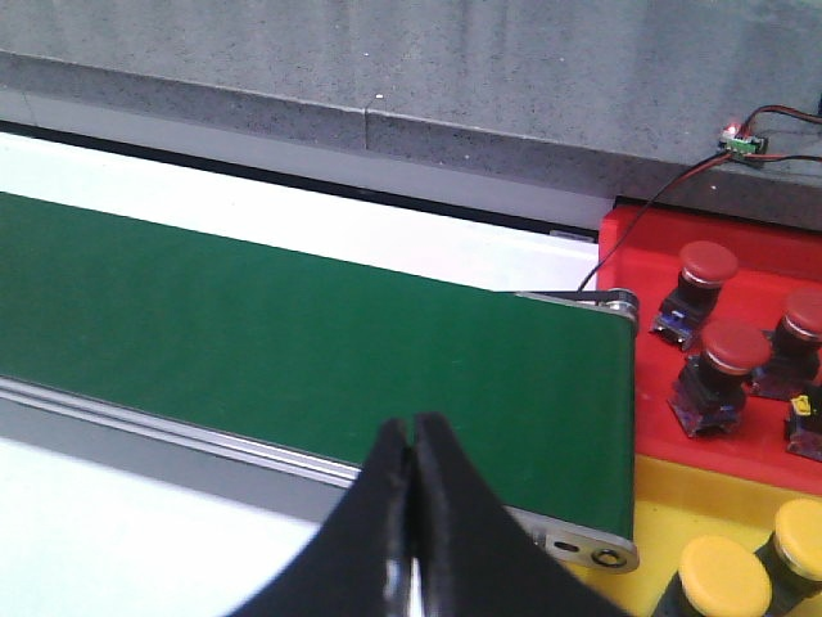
width (the red button at (709, 262)) (cm) ... 3.5
